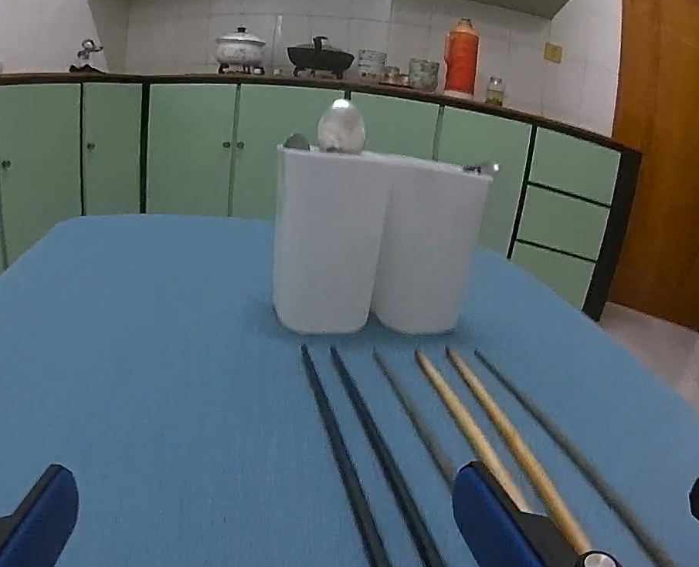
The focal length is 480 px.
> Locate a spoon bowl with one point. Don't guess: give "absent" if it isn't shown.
(342,127)
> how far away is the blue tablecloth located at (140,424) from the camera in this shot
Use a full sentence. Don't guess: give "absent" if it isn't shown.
The distance from the camera to the blue tablecloth located at (140,424) is 20.3 centimeters.
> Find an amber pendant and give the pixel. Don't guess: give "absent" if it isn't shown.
absent
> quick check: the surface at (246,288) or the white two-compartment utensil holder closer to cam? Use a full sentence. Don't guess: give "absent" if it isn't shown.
The nearer to the camera, of the surface at (246,288) and the white two-compartment utensil holder, is the white two-compartment utensil holder.
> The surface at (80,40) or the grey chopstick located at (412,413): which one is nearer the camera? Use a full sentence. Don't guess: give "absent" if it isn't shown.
Between the surface at (80,40) and the grey chopstick located at (412,413), the one that comes first in depth is the grey chopstick located at (412,413).
